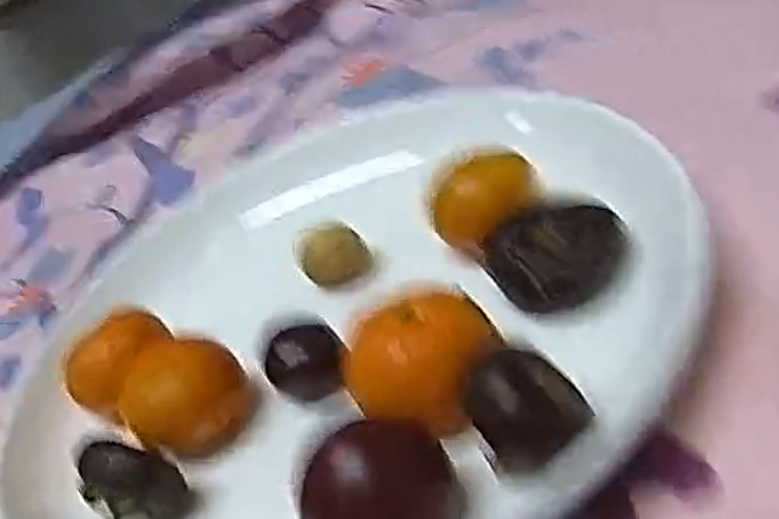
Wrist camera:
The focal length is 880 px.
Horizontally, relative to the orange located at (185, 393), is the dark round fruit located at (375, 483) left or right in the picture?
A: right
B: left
A
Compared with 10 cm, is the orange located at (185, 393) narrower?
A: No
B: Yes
B
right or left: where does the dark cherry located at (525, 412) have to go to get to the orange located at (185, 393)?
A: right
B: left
B
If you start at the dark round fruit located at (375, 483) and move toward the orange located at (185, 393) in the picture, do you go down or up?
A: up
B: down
A
